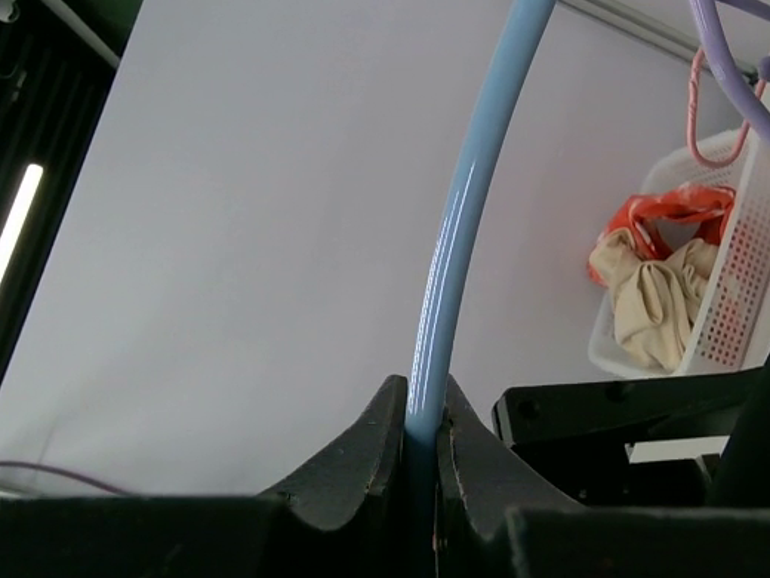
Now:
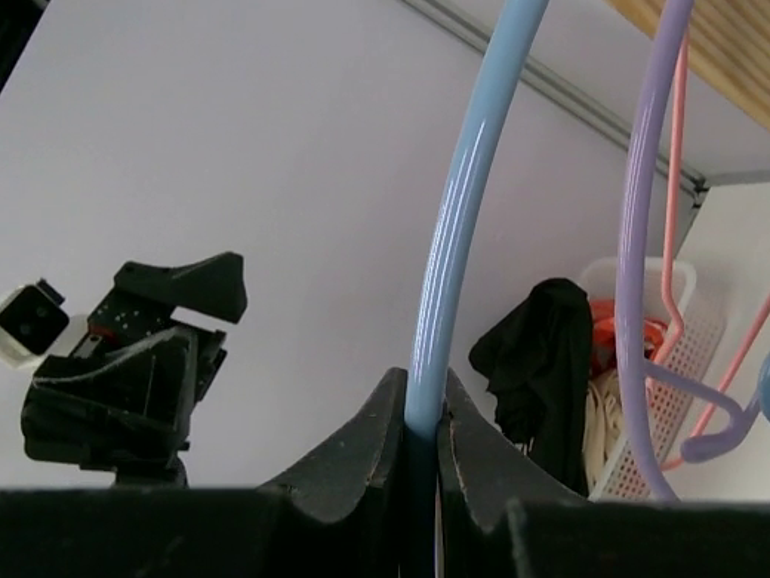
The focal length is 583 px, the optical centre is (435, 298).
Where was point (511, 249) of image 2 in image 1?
[574, 165]
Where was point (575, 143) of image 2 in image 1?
[623, 56]
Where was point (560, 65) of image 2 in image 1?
out of view
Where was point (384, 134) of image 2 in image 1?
[441, 70]
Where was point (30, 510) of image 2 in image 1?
on the gripper
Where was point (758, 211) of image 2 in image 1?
out of view
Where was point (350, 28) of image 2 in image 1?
out of view
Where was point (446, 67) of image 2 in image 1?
[491, 2]
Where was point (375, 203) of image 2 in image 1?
[441, 136]
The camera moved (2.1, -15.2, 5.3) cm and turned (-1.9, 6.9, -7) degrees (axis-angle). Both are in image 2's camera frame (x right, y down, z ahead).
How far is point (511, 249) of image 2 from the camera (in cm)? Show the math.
Same point in image 1: (574, 165)
Lens distortion: small
Corrected for the turn = (574, 165) rotated by (1.9, -6.9, 7) degrees = (518, 161)
Parallax in y = 161 − 249 = -88 px
Pixels from centre = 161 − 298 = -137 px
Depth = (focal length × move down − pixels from centre × move ahead) / parallax = (583 × (-15.2) − (-137) × 5.3) / (-88) = (-8861.6 − (-726.1)) / (-88) = -8135.5 / (-88) = 92.4 cm
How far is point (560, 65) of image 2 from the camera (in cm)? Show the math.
Same point in image 1: out of view, so can't triangulate
Depth by eye ≈ 83.9 cm
